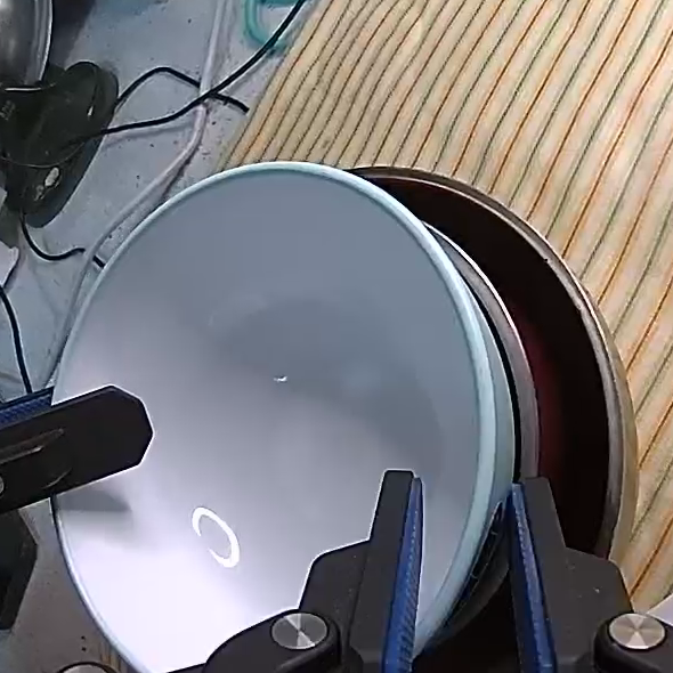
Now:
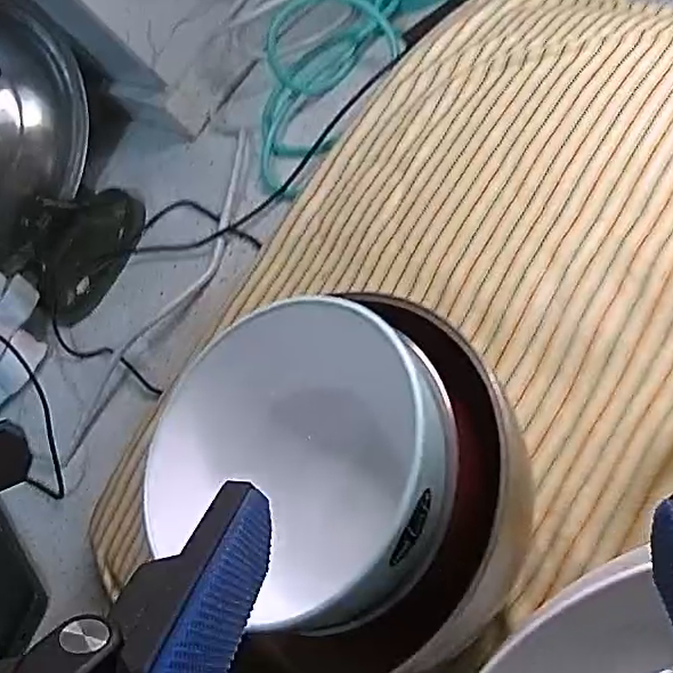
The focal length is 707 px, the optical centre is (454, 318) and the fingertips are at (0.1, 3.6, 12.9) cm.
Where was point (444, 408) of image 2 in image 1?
[499, 320]
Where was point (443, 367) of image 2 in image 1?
[490, 267]
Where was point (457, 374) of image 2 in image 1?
[511, 273]
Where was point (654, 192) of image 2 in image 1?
out of view
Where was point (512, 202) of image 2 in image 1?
[570, 38]
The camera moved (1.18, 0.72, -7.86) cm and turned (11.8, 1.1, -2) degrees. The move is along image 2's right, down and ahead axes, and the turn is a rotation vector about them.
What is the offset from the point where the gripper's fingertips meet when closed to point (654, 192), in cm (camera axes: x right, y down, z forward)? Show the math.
Match in image 1: out of view, so can't triangulate
Depth by eye ≈ 29.8 cm
Right of the camera ≈ 8.8 cm
Down from the camera ≈ -5.5 cm
Offset = (right, down, depth) - fingertips = (8.8, -5.5, 29.8) - (0.1, 3.6, 12.9) = (8.7, -9.1, 16.9) cm
Would closing now pinch that exact spot? no
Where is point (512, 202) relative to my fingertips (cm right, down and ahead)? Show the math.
Match in image 1: (570, 38)
Lens distortion: too large to triangulate
Depth by eye ≈ 33.2 cm
Right of the camera = (x - centre x) × depth / focal length = (512 - 454) × 33.2 / 707 = 2.7 cm
Down from the camera = (y - centre y) × depth / focal length = (202 - 318) × 33.2 / 707 = -5.4 cm
Offset = (right, down, depth) - fingertips = (2.7, -5.4, 33.2) - (0.1, 3.6, 12.9) = (2.6, -9.0, 20.3) cm
Would closing now pinch that exact spot? no
